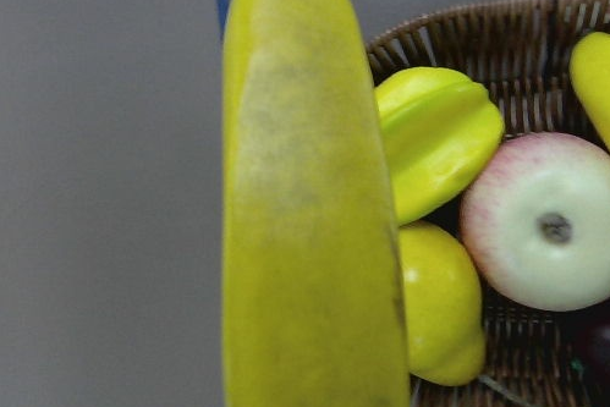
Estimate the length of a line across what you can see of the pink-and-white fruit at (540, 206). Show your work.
Physical size: about 7.7 cm
Endpoints: (501, 144), (601, 301)
Apparent size = sqrt((601 - 501)^2 + (301 - 144)^2) = 186 px
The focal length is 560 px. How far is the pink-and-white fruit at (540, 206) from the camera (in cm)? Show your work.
Depth = focal length * physical size / apparent size = 560 * 7.7 / 186 = 23.2 cm
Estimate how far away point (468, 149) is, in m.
0.263
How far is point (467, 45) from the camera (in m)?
0.298
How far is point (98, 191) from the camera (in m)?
0.389
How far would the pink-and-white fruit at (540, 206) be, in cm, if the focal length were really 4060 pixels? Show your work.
Depth = focal length * physical size / apparent size = 4060 * 7.7 / 186 = 168.1 cm
